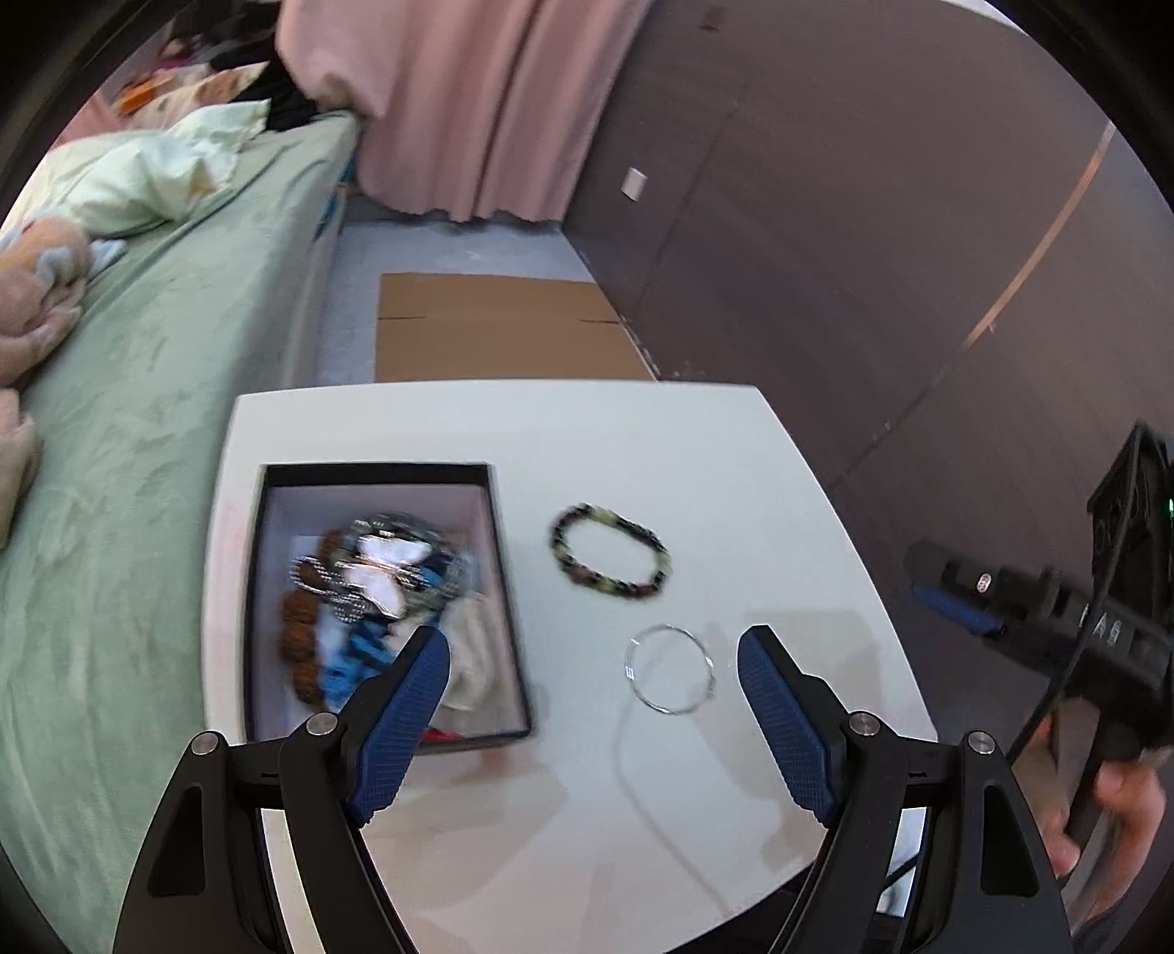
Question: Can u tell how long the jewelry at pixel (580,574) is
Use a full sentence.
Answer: Physically, the jewelry at pixel (580,574) is about 7 cm in length.

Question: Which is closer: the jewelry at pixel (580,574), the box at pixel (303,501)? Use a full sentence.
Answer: The jewelry at pixel (580,574) and the box at pixel (303,501) differ in depth, and the closer of them is the box.

